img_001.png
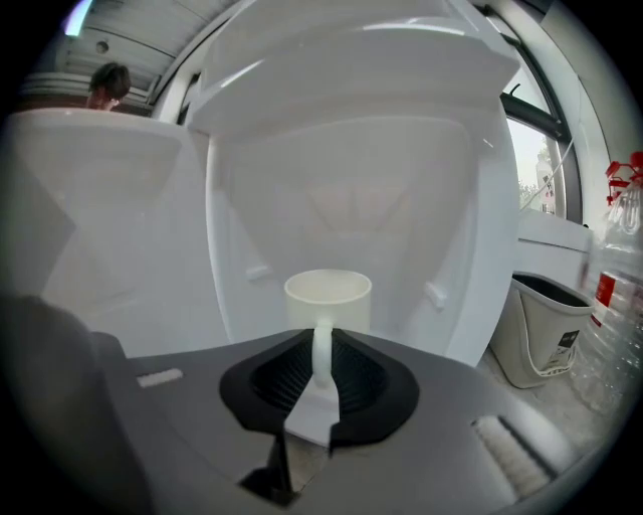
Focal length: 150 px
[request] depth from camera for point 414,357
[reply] 0.060 m
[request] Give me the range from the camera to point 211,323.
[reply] 0.191 m
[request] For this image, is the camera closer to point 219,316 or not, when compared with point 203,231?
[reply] nope
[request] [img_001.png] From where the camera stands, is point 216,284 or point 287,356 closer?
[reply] point 287,356
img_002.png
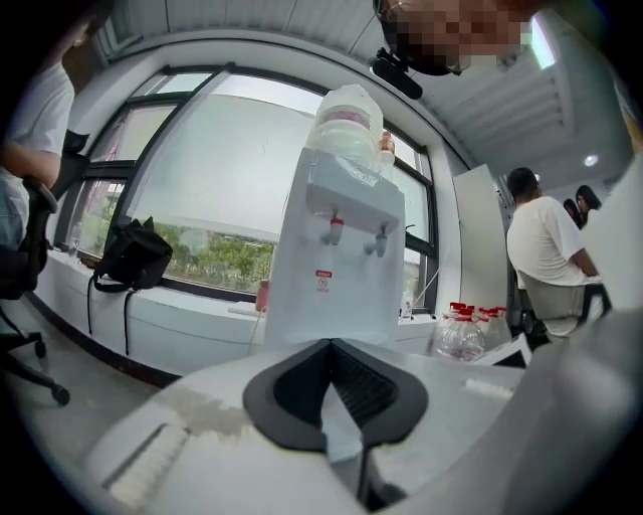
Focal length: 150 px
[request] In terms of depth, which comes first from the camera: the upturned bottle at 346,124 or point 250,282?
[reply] the upturned bottle at 346,124
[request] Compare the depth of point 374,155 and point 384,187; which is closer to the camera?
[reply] point 384,187
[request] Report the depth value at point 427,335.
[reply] 0.857 m
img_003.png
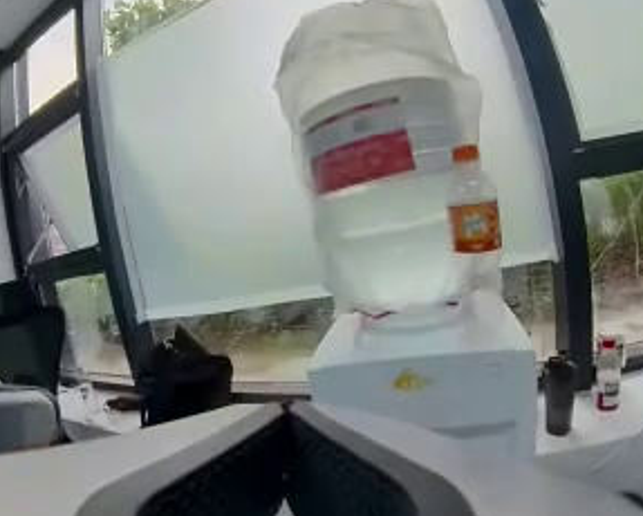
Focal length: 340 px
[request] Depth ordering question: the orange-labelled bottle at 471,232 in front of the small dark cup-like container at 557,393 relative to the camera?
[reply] yep
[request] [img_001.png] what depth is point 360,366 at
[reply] 0.071 m
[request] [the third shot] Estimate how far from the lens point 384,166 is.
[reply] 0.412 m
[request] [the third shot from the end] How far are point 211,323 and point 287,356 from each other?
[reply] 0.201 m
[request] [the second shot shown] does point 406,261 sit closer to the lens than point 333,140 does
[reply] nope
